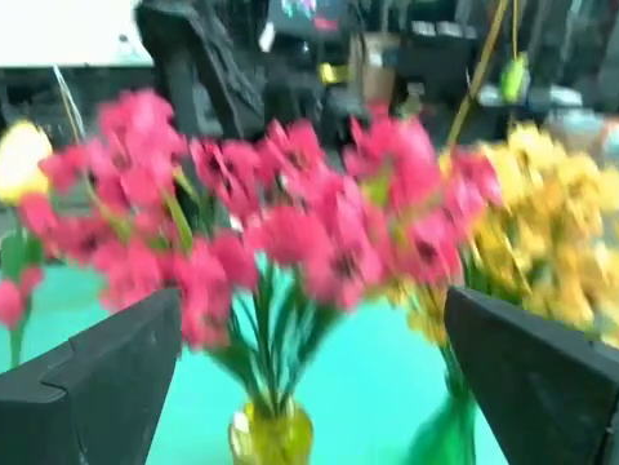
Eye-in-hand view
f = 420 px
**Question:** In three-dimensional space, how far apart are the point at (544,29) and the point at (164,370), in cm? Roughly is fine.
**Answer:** 439 cm

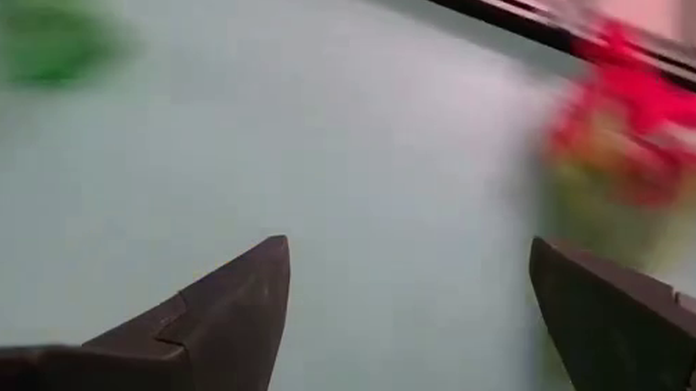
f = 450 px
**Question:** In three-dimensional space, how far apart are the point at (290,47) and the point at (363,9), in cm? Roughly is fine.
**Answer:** 6 cm

